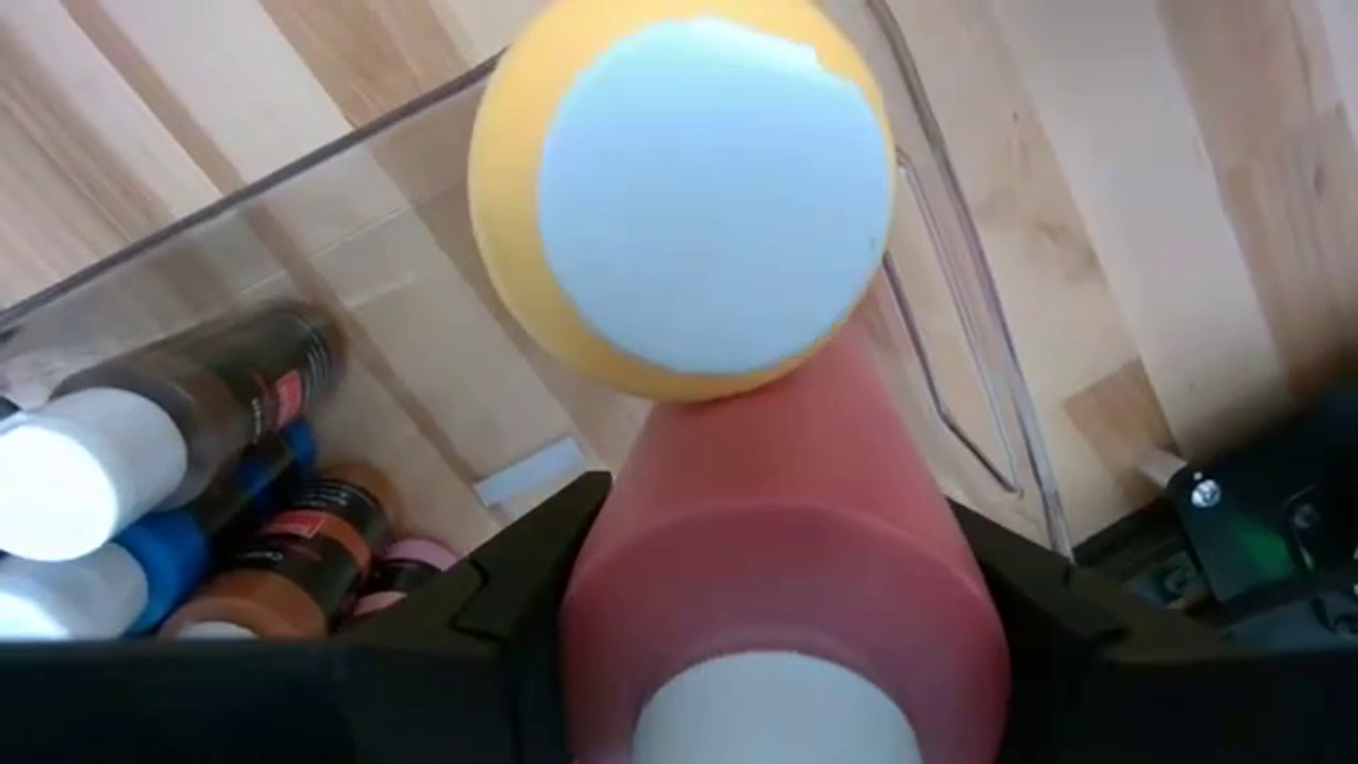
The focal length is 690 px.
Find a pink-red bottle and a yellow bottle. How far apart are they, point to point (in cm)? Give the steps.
Pink-red bottle: at (775, 584), depth ≈ 6.5 cm
Yellow bottle: at (684, 196), depth ≈ 7.0 cm
Difference across the image ≈ 3.9 cm
Depth difference = 7.0 − 6.5 = 0.5 cm
Total distance = √(difference across the image² + depth difference²) = √(3.9² + 0.5²) = 3.9 cm
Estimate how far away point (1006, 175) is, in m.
0.218
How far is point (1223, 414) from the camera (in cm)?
25.0
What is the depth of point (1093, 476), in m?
0.254
